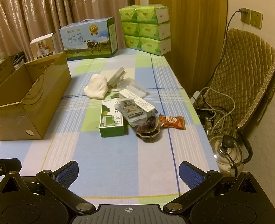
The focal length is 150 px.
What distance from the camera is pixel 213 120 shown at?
2.691 feet

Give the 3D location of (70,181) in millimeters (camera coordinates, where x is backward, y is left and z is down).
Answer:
(-95, 49, 49)

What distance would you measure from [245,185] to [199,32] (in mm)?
964

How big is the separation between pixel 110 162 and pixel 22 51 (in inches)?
73.74

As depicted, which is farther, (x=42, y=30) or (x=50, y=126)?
(x=42, y=30)

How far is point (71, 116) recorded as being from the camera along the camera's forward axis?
0.43 metres

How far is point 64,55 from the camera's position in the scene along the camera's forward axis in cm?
53.1

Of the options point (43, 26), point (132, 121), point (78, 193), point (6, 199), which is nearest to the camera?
point (6, 199)

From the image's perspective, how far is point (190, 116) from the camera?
0.40 metres

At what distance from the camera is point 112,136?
360 mm

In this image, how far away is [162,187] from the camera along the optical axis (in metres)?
0.26

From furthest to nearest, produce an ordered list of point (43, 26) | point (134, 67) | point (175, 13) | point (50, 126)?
point (43, 26)
point (175, 13)
point (134, 67)
point (50, 126)

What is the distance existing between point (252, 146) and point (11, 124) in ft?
3.48

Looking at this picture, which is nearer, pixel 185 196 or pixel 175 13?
pixel 185 196

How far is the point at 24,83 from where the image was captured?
52.9cm

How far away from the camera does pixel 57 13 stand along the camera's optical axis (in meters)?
1.23

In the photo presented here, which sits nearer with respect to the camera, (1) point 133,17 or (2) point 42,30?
(1) point 133,17

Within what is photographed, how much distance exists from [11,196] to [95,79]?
1.566ft

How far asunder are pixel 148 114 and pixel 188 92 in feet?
2.64

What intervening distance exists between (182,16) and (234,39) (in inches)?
12.35

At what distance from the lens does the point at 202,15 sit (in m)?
0.73

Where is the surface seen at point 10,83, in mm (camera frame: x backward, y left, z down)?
(-436, 485, -126)

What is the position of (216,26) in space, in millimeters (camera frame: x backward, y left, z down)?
(-774, -504, -548)
